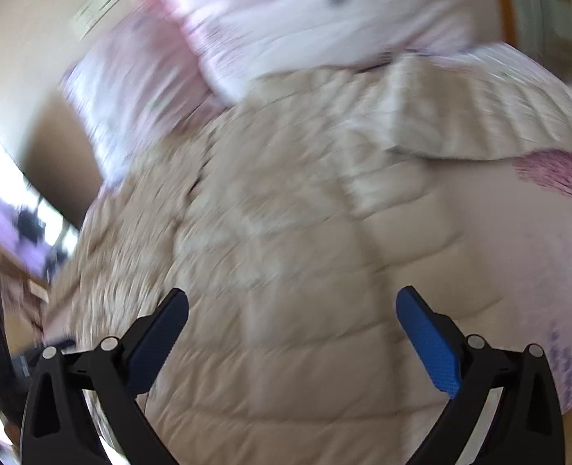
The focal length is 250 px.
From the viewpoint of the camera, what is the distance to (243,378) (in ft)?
0.504

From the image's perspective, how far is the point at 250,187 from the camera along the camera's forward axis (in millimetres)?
269

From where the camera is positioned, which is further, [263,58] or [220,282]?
[263,58]

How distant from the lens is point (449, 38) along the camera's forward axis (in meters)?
0.276

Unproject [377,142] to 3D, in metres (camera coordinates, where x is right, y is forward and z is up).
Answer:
(0.093, 0.232, 0.091)

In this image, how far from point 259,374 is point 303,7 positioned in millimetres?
460

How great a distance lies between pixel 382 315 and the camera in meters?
0.145

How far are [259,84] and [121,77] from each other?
0.326 meters

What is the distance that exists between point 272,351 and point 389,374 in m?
0.079

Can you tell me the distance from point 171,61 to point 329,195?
1.466ft

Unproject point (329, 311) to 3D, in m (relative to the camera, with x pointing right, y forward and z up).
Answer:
(0.029, 0.161, -0.053)

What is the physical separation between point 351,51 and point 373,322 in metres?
0.403

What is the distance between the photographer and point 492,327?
10.9 cm

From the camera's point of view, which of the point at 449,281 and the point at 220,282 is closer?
the point at 449,281

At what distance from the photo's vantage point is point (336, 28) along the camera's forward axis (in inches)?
11.60

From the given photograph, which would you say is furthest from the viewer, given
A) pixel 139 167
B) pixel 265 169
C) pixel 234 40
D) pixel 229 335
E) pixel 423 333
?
pixel 139 167

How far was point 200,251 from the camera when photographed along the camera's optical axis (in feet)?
0.798

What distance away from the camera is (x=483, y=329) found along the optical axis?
0.111 meters

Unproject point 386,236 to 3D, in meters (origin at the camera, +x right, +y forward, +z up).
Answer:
(0.075, 0.176, -0.003)

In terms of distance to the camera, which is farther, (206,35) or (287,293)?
(206,35)

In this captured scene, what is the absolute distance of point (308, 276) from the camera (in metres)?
0.182

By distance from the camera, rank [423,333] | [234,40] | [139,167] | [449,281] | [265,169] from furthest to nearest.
[139,167] > [234,40] > [265,169] > [449,281] > [423,333]

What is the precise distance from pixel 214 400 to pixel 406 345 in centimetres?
13.7
